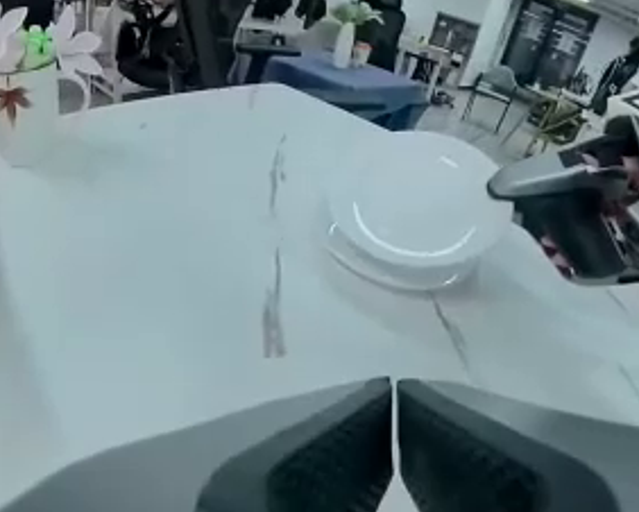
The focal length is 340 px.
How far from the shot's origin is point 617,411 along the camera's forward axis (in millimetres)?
181

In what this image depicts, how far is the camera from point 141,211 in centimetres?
28.0

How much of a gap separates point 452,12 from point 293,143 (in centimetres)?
512.7

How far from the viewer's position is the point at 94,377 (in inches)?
6.77

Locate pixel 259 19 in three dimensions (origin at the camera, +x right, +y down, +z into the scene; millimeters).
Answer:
(-633, -2136, 2716)

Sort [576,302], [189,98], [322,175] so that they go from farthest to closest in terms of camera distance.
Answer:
[189,98] → [322,175] → [576,302]

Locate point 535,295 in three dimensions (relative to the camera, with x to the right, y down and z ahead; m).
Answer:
(0.193, 0.041, 0.270)

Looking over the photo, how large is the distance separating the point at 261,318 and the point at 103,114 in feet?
1.263

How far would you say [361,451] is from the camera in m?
0.091

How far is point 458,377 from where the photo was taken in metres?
0.202

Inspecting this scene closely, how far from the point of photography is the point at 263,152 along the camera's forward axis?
0.396 metres

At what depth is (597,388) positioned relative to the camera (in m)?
0.197

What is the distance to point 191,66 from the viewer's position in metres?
0.800

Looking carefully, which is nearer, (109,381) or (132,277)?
(109,381)

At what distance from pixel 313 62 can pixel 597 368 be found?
1524 millimetres

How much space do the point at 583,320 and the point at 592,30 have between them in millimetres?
5644

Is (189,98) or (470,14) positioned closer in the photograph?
(189,98)

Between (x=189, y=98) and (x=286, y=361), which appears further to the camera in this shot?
(x=189, y=98)

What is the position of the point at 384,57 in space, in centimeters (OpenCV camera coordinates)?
(43.1, -144.5, 219.2)

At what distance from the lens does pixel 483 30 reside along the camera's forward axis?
3.791m

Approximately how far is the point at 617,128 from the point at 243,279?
0.308 meters

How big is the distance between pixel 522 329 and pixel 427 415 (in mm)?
195

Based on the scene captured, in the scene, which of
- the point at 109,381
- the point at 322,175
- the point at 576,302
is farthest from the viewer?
the point at 322,175
